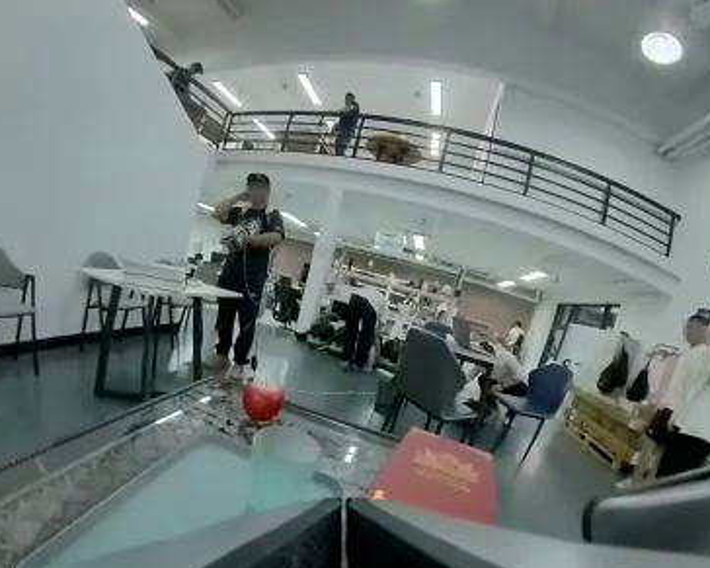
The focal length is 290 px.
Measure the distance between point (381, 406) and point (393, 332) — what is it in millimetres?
2080

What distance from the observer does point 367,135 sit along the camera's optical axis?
4945mm

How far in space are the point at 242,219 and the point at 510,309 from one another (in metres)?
6.521

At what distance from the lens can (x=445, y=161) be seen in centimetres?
450.3

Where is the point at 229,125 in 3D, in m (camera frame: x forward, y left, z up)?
(5.312, 2.318, 3.132)

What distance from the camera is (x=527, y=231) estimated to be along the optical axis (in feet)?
12.989

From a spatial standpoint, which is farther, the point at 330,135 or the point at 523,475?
the point at 330,135

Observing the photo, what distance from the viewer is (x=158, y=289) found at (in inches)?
44.40

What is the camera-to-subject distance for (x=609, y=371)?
375.6 centimetres

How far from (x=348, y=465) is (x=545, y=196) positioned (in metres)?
5.002

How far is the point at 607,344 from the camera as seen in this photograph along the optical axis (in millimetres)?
4181

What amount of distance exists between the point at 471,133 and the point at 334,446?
499.9 centimetres

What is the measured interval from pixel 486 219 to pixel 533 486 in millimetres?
3427

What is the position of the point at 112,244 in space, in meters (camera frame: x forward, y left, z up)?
(2.134, 2.059, 0.444)

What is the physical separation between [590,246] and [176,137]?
5.305 m

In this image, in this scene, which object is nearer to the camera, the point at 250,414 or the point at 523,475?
the point at 250,414

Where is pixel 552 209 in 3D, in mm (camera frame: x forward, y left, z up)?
(3822, -2732, 1139)

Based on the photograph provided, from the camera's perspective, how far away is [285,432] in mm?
309

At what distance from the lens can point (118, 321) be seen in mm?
2196

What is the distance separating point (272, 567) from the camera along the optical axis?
0.166 ft

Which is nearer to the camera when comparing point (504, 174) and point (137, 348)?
point (137, 348)

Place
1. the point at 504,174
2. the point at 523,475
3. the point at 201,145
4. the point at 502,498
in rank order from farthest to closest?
the point at 504,174 > the point at 201,145 > the point at 523,475 > the point at 502,498

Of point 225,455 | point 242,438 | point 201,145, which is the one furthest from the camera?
point 201,145
